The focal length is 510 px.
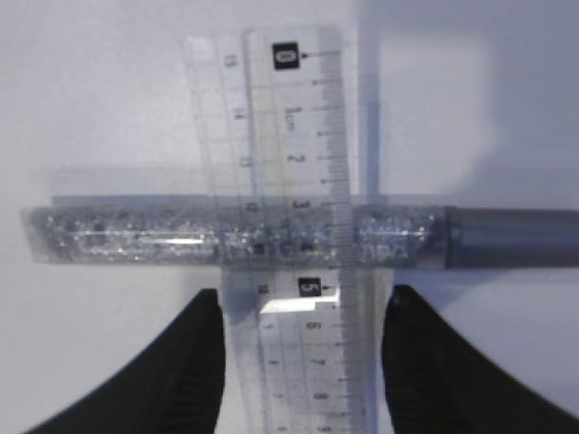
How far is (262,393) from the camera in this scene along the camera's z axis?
13.8 centimetres

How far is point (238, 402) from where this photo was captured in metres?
0.142

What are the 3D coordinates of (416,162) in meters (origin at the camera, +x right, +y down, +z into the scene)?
(0.030, -0.013, 0.118)

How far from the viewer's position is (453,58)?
111 millimetres

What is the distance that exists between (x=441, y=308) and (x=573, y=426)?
62 mm

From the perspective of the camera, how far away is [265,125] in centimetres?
11.6

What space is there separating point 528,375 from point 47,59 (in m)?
0.141

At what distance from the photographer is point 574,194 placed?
116mm

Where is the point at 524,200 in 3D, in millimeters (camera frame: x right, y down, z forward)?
(55, -4, 117)

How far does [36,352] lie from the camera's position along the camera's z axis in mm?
146

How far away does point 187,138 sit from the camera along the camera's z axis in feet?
0.404

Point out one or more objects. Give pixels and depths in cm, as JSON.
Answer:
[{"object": "silver pen", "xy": [315, 235], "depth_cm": 11.6}, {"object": "ruler", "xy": [299, 162], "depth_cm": 11.7}]

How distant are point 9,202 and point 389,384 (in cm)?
10.4

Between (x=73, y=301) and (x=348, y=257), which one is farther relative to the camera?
(x=73, y=301)

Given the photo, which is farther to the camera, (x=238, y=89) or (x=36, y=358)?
(x=36, y=358)

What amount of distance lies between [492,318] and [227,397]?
0.073 metres

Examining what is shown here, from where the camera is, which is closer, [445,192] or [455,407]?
[455,407]

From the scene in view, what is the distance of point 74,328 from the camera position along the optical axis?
14.2cm
